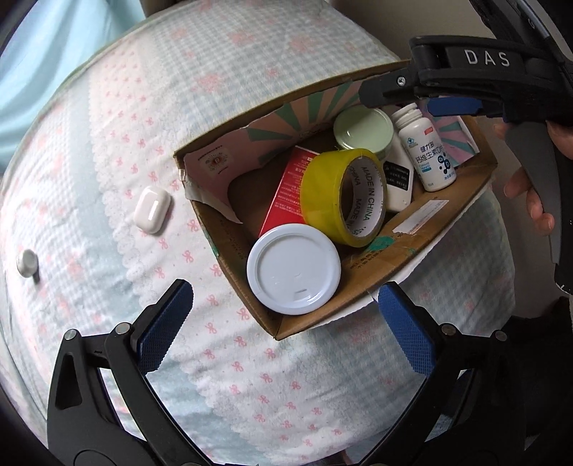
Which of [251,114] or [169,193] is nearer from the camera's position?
[251,114]

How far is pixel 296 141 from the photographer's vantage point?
0.799 ft

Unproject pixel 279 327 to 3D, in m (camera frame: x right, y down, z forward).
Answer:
(-0.005, 0.079, 0.153)

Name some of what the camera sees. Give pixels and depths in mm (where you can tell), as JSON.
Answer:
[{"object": "black label", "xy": [396, 179], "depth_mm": 236}, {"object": "small white round knob", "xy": [27, 262]}, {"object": "white-lidded green jar", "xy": [294, 269], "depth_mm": 151}, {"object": "cardboard box", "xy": [412, 247], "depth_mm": 156}, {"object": "white pill bottle", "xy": [426, 151], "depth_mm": 199}, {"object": "yellow tape roll", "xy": [344, 197]}]

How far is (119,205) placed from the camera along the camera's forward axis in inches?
9.61

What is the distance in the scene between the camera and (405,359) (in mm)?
220

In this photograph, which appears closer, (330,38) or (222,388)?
(222,388)

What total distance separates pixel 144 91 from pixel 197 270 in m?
0.315

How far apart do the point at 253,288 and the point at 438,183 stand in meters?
0.222

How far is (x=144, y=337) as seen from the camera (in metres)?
0.061

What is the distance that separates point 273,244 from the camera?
0.152 metres

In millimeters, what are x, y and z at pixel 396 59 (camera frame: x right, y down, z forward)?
(207, -302, 289)

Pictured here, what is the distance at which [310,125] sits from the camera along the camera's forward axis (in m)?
0.226

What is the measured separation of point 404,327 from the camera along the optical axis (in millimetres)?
76

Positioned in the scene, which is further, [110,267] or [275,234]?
[110,267]

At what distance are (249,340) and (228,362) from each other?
43 mm

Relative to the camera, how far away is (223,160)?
201 mm

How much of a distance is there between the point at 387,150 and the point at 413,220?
0.081 metres
